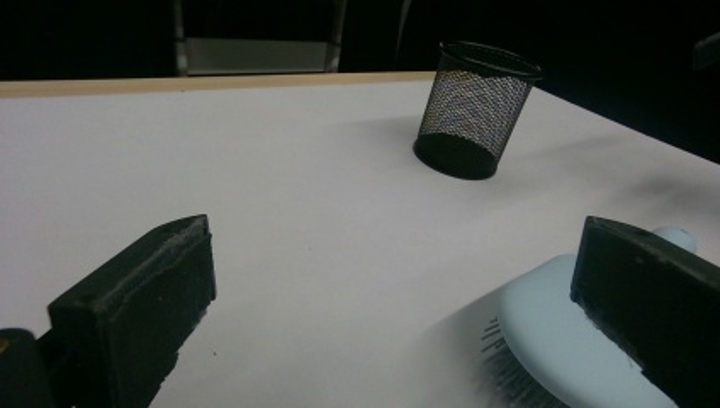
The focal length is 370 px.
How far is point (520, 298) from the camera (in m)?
0.162
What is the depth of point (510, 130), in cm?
32.1
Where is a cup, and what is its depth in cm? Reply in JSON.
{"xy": [486, 77], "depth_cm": 28.2}
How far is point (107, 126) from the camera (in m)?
0.294
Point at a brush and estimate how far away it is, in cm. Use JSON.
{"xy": [559, 366], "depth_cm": 13.7}
